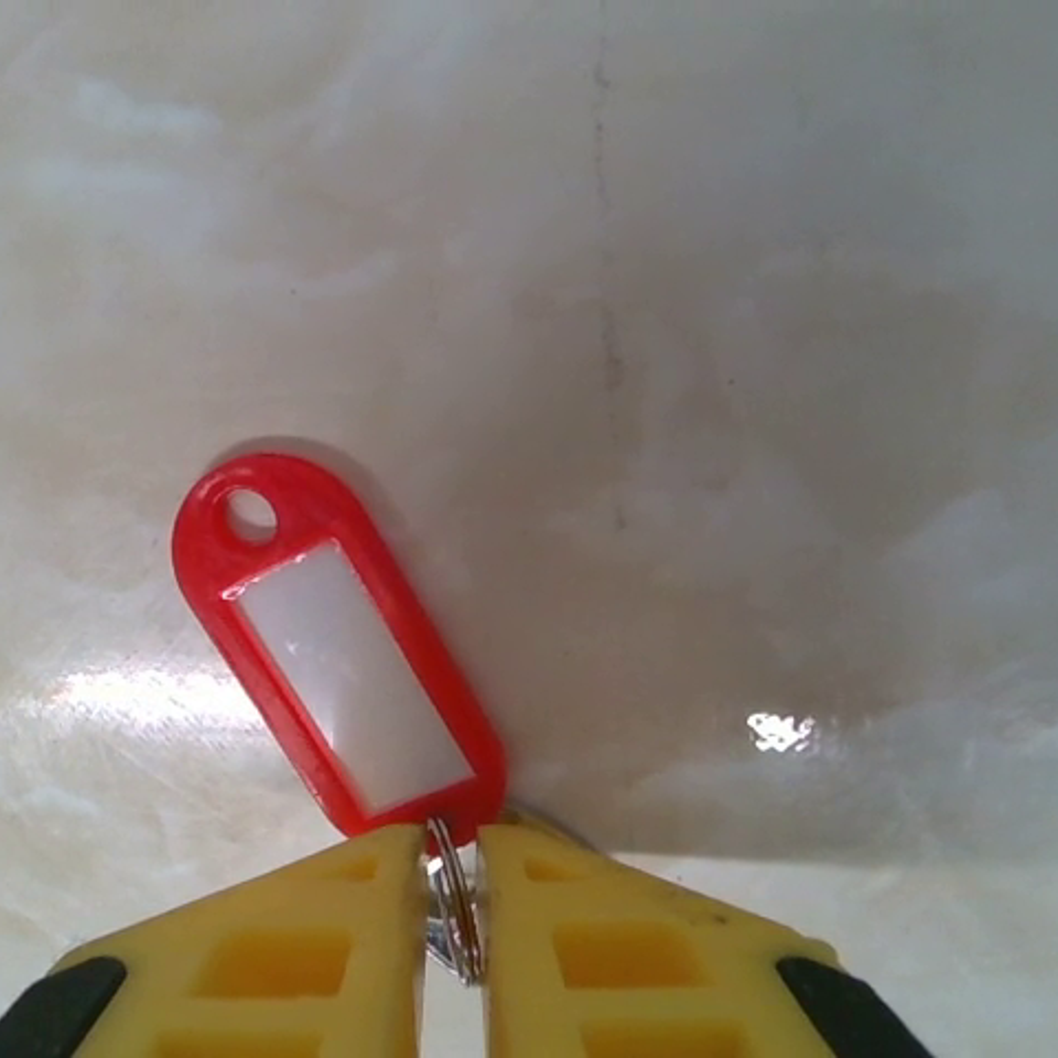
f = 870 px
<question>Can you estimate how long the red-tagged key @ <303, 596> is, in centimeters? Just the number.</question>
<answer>5.0</answer>
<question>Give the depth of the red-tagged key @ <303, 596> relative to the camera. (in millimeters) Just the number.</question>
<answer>92</answer>
